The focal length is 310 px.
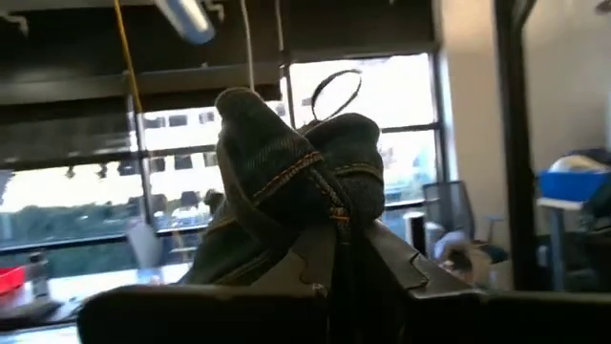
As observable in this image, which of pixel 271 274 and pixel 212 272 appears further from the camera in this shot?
pixel 212 272

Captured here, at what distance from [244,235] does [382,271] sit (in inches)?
2.49

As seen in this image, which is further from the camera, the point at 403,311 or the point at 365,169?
the point at 365,169

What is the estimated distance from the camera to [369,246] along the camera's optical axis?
0.259ft

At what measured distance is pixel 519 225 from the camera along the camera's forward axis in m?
0.539

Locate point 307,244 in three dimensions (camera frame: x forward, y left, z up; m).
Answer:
(0.079, 0.000, -0.018)

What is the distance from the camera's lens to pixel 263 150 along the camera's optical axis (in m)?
0.107

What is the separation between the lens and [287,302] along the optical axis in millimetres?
36

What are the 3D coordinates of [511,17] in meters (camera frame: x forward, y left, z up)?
(0.532, -0.353, 0.274)

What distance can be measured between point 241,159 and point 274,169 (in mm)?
14

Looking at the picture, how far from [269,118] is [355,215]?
4.4cm

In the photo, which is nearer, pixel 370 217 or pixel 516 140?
pixel 370 217

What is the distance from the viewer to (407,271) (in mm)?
64

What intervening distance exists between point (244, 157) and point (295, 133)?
2.0cm

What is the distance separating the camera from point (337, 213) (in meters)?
0.098

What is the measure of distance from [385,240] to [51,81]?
13.955 ft

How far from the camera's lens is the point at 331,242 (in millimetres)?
80

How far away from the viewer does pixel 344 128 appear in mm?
115

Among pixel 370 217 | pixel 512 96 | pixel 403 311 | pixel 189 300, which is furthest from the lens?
pixel 512 96

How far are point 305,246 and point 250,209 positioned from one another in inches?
1.42

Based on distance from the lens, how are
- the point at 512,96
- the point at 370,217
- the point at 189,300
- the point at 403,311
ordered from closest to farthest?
1. the point at 189,300
2. the point at 403,311
3. the point at 370,217
4. the point at 512,96

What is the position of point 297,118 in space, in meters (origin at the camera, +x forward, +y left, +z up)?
(3.499, 0.122, 0.638)

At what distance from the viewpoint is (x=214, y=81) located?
3352 mm
